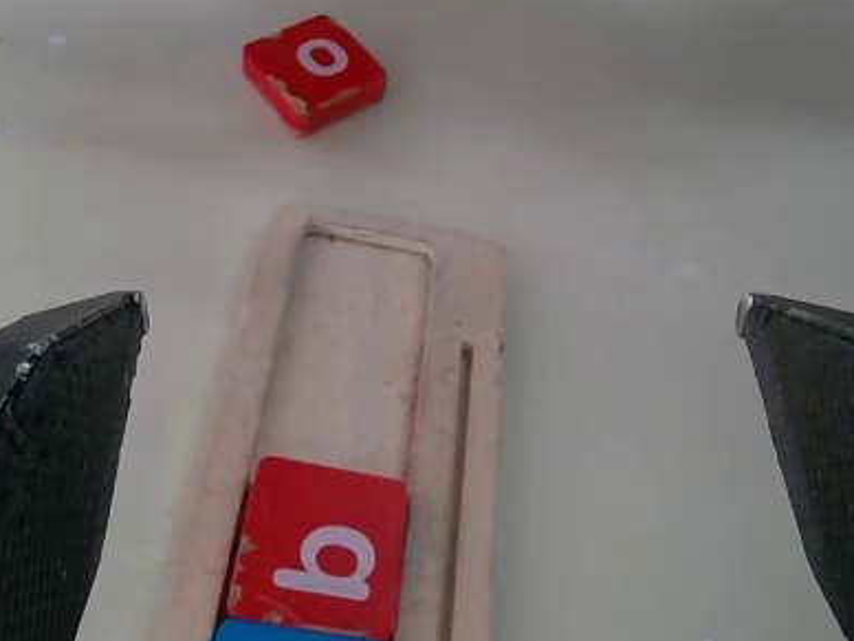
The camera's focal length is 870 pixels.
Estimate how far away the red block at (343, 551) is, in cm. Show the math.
Real span ≈ 3.1 cm
Opposite edges: (240, 534), (400, 561)
Span in pixels = sqrt((400 - 240)^2 + (561 - 534)^2) = 162 px
Distance from the camera = focal length * real span / span in pixels = 870 * 3.1 / 162 = 16.6 cm
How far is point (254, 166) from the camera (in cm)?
22.4
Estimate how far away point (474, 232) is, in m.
0.223
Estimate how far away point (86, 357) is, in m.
0.084
